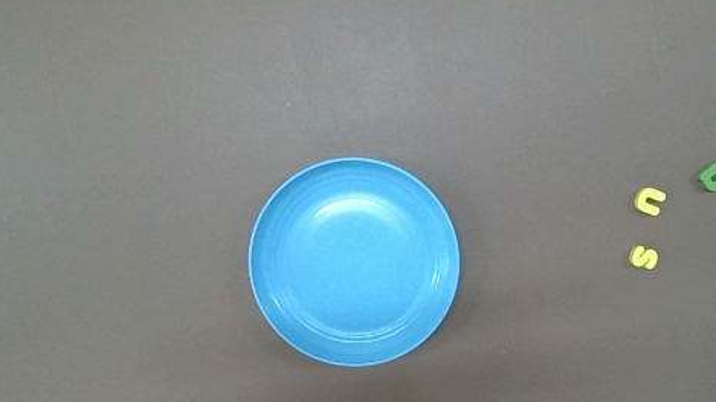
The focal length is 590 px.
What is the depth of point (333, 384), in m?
0.60
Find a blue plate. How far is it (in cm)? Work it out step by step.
Pixel: (353, 246)
Edges: (249, 262), (458, 262)
Size in the image = 458 - 249 = 209 px
Physical size: about 19.6 cm
Distance from the camera = focal length * physical size / size in the image = 590 * 19.6 / 209 = 55.3 cm
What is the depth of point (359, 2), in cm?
54.4
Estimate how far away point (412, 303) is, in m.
0.57
